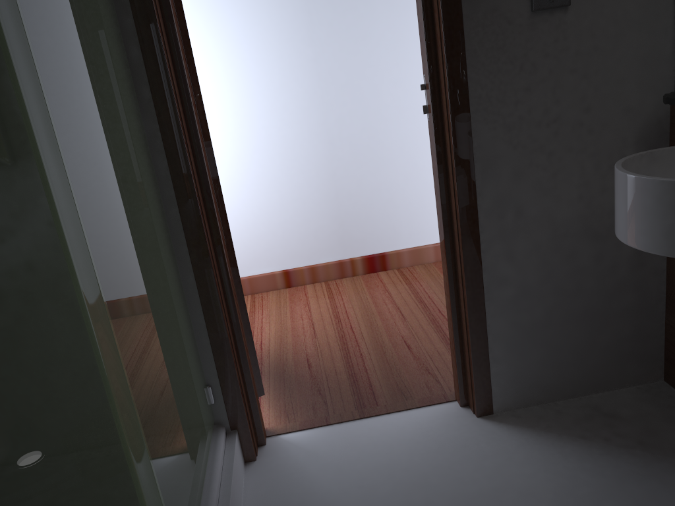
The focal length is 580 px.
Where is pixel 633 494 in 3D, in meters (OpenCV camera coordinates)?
(0.79, 0.64, 1.55)

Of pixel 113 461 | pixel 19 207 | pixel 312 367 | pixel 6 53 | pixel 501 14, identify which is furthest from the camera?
pixel 312 367

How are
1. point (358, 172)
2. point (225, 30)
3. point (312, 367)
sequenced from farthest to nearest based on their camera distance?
point (358, 172) > point (225, 30) > point (312, 367)

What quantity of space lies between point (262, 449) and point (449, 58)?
138 cm

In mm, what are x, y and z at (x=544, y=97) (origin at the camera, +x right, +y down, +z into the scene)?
(597, -449, 1685)

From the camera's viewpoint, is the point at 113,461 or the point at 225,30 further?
the point at 225,30

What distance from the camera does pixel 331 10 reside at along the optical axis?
3.03 m

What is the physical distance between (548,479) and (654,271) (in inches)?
29.8

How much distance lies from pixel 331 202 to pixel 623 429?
1.96 metres

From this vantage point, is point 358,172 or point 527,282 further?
point 358,172

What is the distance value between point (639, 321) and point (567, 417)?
0.40m

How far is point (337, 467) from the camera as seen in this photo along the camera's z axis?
183 cm

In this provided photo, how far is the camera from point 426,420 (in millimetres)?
1997

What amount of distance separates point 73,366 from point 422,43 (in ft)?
4.24

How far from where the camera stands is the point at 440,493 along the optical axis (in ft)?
5.43

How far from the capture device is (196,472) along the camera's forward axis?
150cm

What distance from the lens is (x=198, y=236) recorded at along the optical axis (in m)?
1.69

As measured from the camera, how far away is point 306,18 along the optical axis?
119 inches

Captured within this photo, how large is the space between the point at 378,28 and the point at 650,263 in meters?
1.89

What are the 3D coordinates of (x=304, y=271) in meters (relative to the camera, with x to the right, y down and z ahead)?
(-0.19, 0.11, 3.40)

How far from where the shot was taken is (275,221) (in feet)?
10.9

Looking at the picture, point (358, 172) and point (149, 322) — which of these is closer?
point (149, 322)

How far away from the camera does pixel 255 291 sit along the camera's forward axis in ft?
11.2
